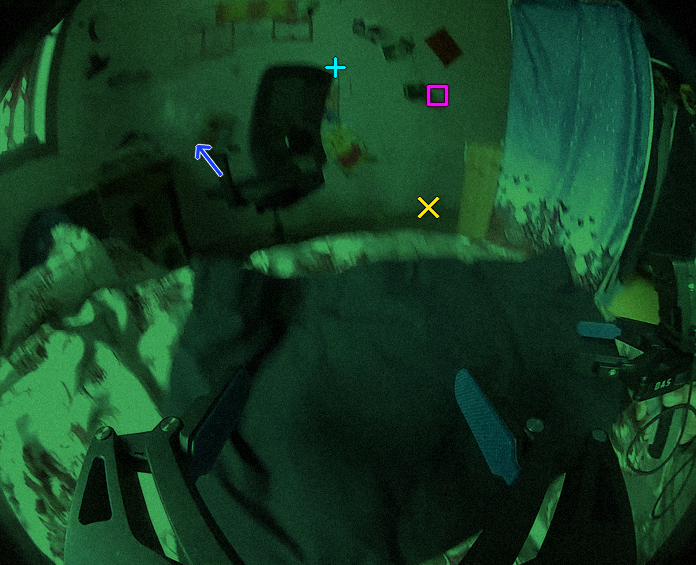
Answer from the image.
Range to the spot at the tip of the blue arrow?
The camera is 1.37 m from the spot at the tip of the blue arrow.
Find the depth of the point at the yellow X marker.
Looks like 2.25 m.
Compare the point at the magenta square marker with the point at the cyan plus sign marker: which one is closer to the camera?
The point at the cyan plus sign marker.
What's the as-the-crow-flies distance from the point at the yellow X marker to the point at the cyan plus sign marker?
Around 1.45 m.
